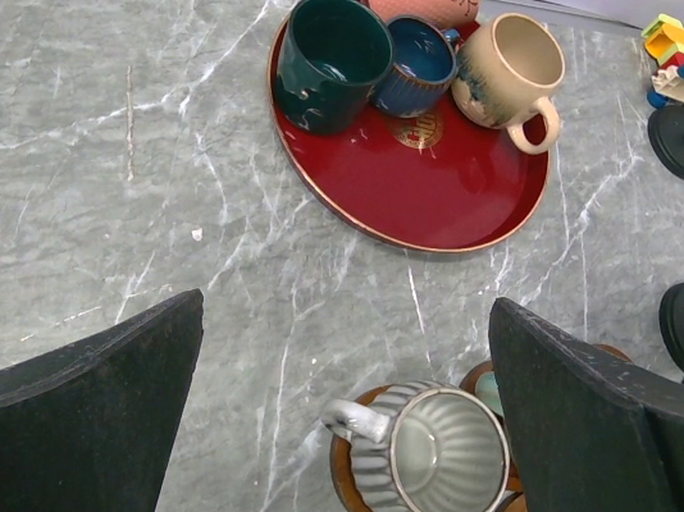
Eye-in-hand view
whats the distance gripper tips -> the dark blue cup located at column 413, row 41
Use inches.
My estimate: 15.7 in.
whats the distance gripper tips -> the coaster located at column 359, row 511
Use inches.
My estimate: 10.7 in.
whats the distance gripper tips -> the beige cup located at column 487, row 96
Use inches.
My estimate: 15.0 in.
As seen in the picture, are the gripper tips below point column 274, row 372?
No.
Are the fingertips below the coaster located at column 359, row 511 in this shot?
No.
